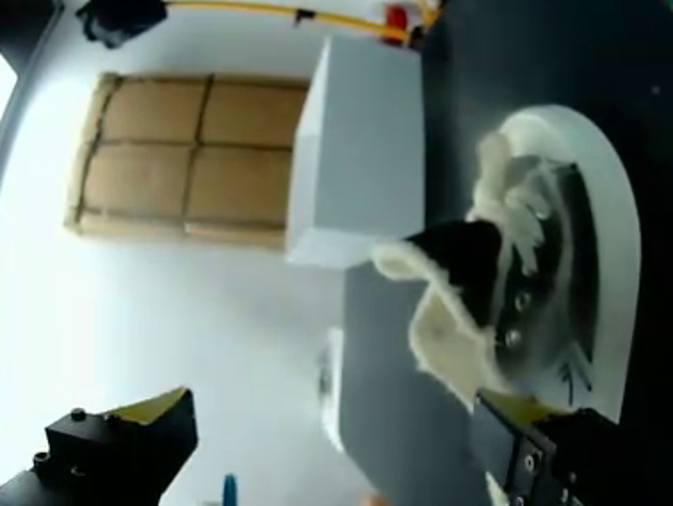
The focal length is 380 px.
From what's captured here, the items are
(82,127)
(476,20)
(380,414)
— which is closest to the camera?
(476,20)

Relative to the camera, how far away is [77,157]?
1410 mm

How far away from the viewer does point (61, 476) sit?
0.177 ft

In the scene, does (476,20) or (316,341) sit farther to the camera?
(316,341)

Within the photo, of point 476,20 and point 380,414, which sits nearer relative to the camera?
point 476,20

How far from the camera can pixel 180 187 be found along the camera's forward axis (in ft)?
4.886

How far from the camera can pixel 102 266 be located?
1.467 m

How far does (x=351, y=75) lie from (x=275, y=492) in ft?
5.548

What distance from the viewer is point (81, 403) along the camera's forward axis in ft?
4.367

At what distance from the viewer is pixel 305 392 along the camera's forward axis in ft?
5.137

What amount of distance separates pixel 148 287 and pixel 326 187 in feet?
4.416

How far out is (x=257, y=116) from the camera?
1.588m

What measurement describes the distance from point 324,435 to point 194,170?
4.245 feet

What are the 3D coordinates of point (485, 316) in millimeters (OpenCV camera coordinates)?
(63, 26, 149)

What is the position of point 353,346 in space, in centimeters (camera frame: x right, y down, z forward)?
(3.3, 18.4, 73.1)

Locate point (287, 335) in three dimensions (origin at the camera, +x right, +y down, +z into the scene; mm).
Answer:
(-210, 354, 1589)

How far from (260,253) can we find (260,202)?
23.2 centimetres

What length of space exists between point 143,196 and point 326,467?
145.4cm

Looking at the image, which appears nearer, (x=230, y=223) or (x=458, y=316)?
(x=458, y=316)

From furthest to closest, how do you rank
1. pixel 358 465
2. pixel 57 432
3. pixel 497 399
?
pixel 358 465 → pixel 497 399 → pixel 57 432

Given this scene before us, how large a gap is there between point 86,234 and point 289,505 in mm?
1550

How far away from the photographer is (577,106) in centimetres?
21.4

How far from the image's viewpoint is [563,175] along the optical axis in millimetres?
173
